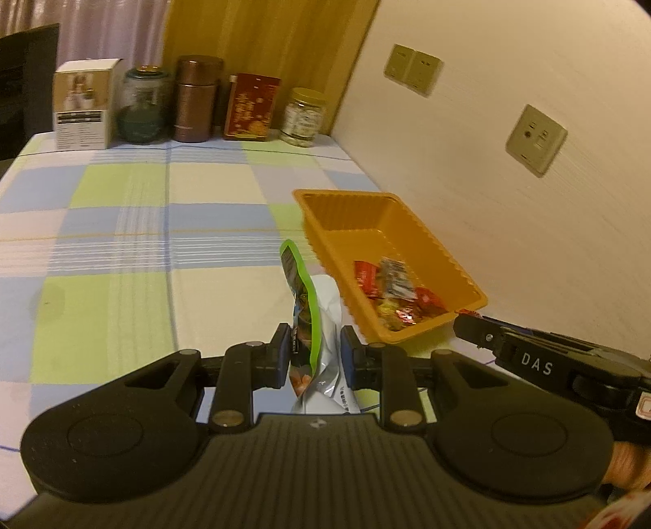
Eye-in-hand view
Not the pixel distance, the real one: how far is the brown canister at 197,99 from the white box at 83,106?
25.6 cm.
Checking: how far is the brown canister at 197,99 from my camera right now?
55.7 cm.
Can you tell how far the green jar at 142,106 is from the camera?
50.5 cm.
